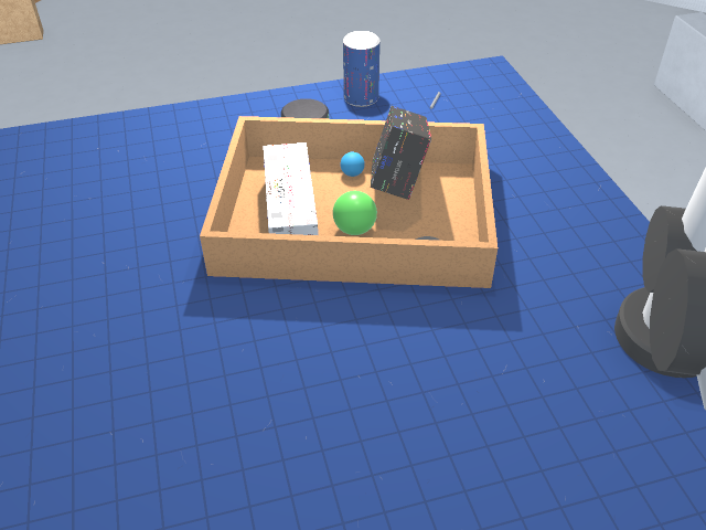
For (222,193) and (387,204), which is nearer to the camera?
(222,193)

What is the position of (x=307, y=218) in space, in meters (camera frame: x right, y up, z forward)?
(-0.064, 0.066, 1.032)

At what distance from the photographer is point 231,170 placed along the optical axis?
3.674 feet

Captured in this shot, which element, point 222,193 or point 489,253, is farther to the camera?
point 222,193

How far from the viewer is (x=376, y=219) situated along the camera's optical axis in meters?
1.13

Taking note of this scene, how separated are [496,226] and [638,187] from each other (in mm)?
1714

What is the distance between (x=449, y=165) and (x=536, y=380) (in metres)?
0.45

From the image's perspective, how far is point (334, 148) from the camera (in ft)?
4.04

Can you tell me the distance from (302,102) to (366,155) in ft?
0.58

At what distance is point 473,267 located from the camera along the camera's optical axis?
1.00m

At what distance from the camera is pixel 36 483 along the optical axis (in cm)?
81.3

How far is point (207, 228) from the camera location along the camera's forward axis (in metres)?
1.01

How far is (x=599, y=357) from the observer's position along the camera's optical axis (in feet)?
3.08

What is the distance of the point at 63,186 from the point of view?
1203 millimetres

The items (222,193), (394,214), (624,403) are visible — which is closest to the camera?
(624,403)

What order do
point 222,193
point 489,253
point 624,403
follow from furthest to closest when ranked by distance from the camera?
point 222,193, point 489,253, point 624,403

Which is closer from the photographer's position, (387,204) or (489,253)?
(489,253)

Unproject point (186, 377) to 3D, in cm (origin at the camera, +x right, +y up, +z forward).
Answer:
(-20.7, -13.9, 91.8)

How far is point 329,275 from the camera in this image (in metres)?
1.03

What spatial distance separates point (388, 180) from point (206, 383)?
387 mm

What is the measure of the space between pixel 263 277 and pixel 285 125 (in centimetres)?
29.6

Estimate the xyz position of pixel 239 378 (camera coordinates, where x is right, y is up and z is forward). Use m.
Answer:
(-0.141, -0.141, 0.916)

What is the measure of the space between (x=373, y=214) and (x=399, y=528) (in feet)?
1.51
